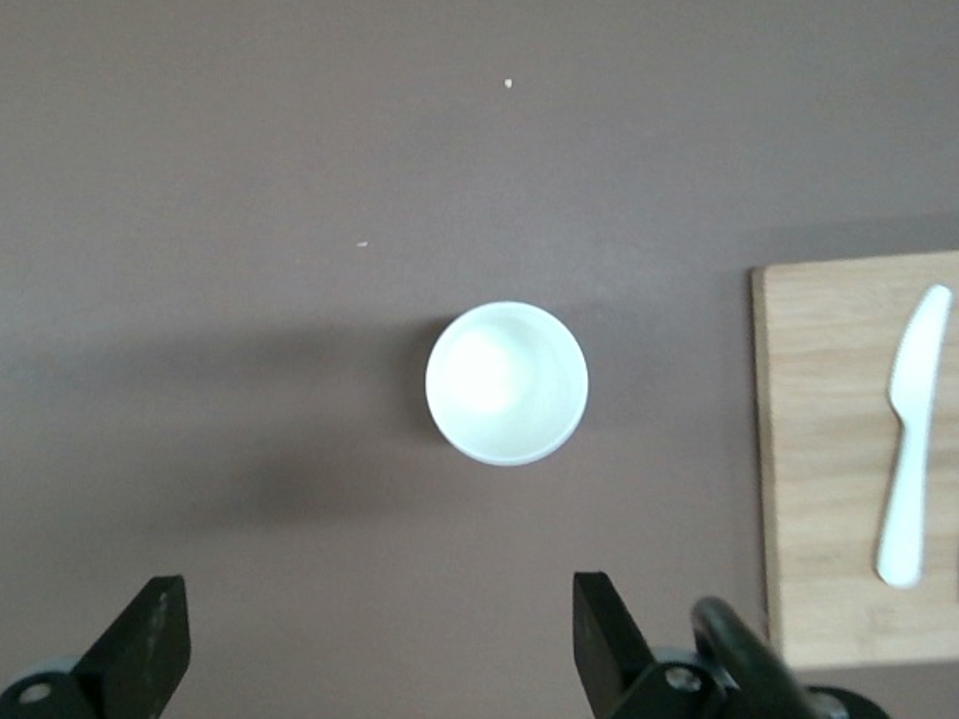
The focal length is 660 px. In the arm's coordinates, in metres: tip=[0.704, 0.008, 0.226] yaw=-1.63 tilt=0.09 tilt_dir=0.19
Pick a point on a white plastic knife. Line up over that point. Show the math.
White plastic knife: at (909, 434)
Where the gripper would land: (409, 433)
Error right in the picture ≈ 0.286 m
Error up in the picture ≈ -0.003 m
Picture right, in the arm's axes = (cos(yaw), sin(yaw)) = (cos(-1.63), sin(-1.63)) = (-0.059, -0.998)
Picture up, in the arm's axes = (-sin(yaw), cos(yaw)) = (0.998, -0.059)
Move = error right · picture right + error up · picture up = 0.286 · (-0.059, -0.998) + (-0.003) · (0.998, -0.059) = (-0.020, -0.285) m
Target = tip + move = (0.704, 0.008) + (-0.020, -0.285) = (0.684, -0.277) m
Distance to move = √((-0.020)² + (-0.285)²) = 0.286 m
Already lined up (within 0.02 m)? 0.286 ≥ 0.02, so no
